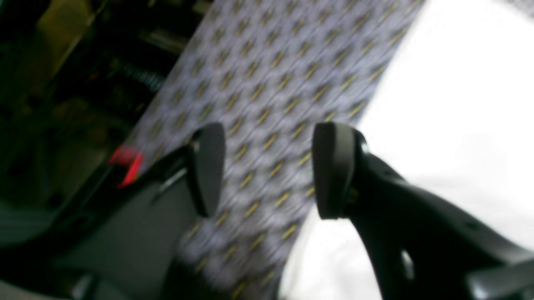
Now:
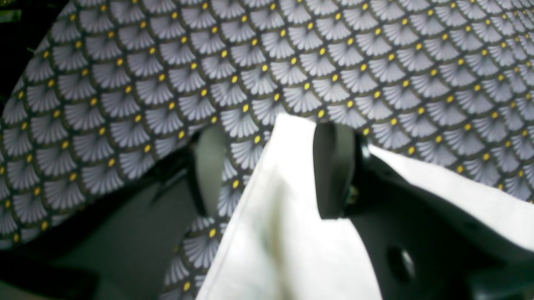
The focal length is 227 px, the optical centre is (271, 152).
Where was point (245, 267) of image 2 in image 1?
[408, 92]
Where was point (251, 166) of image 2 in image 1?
[407, 22]
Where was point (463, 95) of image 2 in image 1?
out of view
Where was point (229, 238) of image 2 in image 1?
[392, 72]
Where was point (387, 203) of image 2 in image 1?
on the gripper
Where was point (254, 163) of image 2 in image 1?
[410, 20]
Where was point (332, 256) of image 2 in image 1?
[488, 85]
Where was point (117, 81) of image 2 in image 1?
out of view
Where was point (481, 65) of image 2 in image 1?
out of view
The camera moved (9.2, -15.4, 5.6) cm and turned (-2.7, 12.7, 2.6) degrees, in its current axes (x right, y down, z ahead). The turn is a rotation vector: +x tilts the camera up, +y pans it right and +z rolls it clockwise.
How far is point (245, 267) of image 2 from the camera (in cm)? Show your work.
Match in image 1: (408, 92)
Lens distortion: small
With the camera's turn undone = (408, 92) rotated by (2.7, -12.7, -2.6) degrees = (345, 82)
Parallax in y = 82 - 267 = -185 px
Pixels from centre = 82 - 152 = -70 px
Depth = (focal length × move down - pixels from centre × move ahead) / parallax = (227 × (-15.4) - (-70) × 5.6) / (-185) = (-3495.8 - (-392)) / (-185) = -3103.8 / (-185) = 16.8 cm
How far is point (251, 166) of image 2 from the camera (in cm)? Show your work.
Match in image 1: (407, 22)
Lens distortion: small
With the camera's turn undone = (407, 22) rotated by (2.7, -12.7, -2.6) degrees = (343, 16)
Parallax in y = 16 - 166 = -150 px
Pixels from centre = 16 - 152 = -136 px
Depth = (focal length × move down - pixels from centre × move ahead) / parallax = (227 × (-15.4) - (-136) × 5.6) / (-150) = (-3495.8 - (-761.6)) / (-150) = -2734.2 / (-150) = 18.2 cm
